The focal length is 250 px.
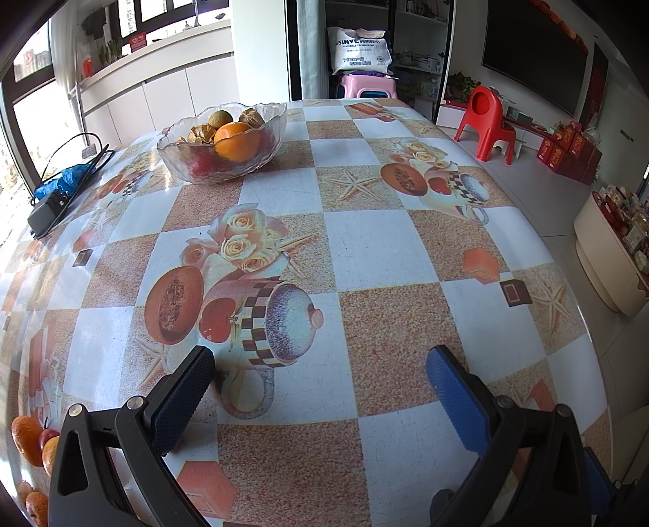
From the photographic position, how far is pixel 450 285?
0.14 metres

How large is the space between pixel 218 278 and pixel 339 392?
93 millimetres

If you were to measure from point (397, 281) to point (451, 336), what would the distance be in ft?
0.14

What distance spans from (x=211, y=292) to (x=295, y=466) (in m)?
0.10

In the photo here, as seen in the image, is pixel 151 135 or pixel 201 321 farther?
pixel 151 135

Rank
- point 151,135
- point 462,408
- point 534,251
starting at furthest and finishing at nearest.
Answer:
point 151,135, point 534,251, point 462,408

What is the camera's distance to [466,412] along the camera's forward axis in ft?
0.21

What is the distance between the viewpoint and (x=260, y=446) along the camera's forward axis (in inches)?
3.30

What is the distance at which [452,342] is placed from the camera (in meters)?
0.11

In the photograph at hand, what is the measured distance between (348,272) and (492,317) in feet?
0.30

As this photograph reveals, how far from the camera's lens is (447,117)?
1.57 m

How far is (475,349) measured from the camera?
0.365ft

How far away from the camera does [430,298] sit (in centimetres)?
13.1

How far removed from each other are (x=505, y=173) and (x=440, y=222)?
5.966ft

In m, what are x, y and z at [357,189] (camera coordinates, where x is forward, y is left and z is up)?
(0.192, -0.026, 0.059)

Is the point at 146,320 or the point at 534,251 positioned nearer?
the point at 146,320

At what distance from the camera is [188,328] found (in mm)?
117

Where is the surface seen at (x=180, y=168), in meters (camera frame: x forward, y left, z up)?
(0.169, 0.116, 0.079)

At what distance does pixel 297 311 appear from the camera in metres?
0.13

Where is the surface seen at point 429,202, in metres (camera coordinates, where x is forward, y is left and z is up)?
(0.185, -0.084, 0.050)

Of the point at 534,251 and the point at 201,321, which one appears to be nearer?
the point at 201,321

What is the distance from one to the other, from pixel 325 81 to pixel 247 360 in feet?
4.88

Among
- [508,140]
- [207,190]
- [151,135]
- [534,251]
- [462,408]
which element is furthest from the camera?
[508,140]
